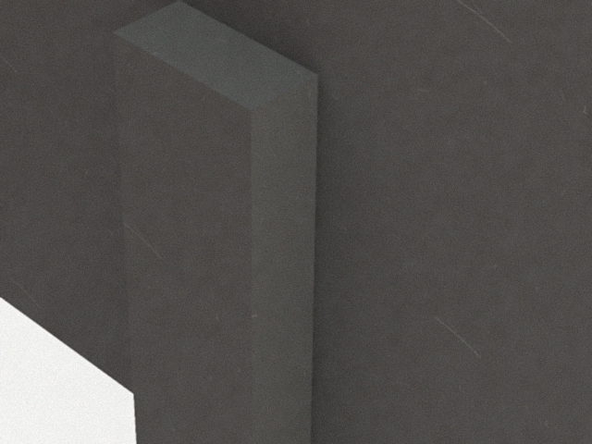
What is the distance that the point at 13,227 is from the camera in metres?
0.67

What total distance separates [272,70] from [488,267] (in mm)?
79

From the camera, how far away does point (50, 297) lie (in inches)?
26.32

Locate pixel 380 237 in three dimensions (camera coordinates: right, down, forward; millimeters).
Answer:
(23, 4, 515)

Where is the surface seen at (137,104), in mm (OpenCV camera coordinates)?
(-44, -33, 525)

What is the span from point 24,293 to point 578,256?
0.28 meters

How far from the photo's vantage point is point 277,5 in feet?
1.65

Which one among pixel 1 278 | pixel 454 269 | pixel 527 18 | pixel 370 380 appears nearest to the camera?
pixel 527 18

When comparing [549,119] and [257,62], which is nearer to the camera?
[549,119]

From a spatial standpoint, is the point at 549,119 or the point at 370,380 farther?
the point at 370,380

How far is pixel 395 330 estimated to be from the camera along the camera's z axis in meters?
0.53

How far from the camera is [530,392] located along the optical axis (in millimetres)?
497

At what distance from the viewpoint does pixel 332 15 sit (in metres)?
0.49

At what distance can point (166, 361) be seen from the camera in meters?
0.57

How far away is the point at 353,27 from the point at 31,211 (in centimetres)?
20.3

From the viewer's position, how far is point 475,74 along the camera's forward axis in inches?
18.10

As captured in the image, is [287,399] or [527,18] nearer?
[527,18]

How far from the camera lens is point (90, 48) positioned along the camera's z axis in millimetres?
580

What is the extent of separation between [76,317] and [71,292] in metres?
0.01

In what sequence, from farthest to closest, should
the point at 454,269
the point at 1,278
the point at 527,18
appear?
the point at 1,278 > the point at 454,269 > the point at 527,18

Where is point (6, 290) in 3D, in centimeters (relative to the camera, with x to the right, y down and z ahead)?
(-10.7, 2.5, 69.1)

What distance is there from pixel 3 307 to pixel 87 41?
1.004 ft

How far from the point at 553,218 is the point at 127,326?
21.6cm
